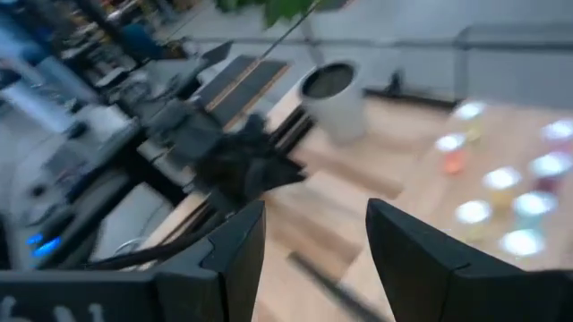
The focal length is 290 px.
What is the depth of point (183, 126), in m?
0.436
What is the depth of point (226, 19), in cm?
385.8
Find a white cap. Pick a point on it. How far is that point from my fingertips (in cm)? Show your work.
Where the fingertips would meet: at (319, 210), depth ≈ 10.9 cm
White cap: at (474, 211), depth ≈ 33.3 cm
Forward = object depth - fingertip depth = 33.3 - 10.9 = 22.4 cm
Right of the fingertips ≈ 20.1 cm
Down from the fingertips ≈ 4.0 cm
Distance = √(forward² + right² + down²) = √(22.4² + 20.1² + 4.0²) = 30.4 cm
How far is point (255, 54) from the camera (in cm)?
292.2
